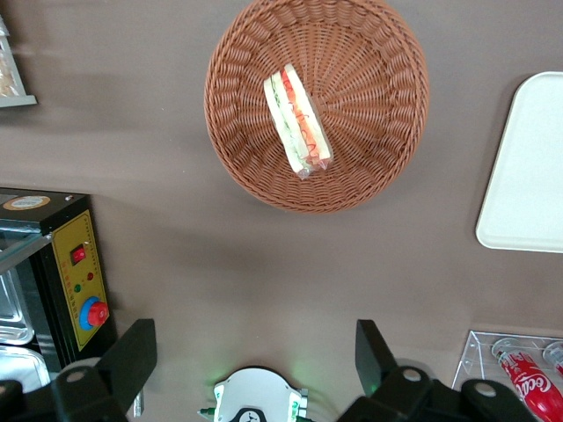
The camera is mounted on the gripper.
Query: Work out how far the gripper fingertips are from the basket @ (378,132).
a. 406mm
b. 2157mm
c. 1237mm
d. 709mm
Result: a
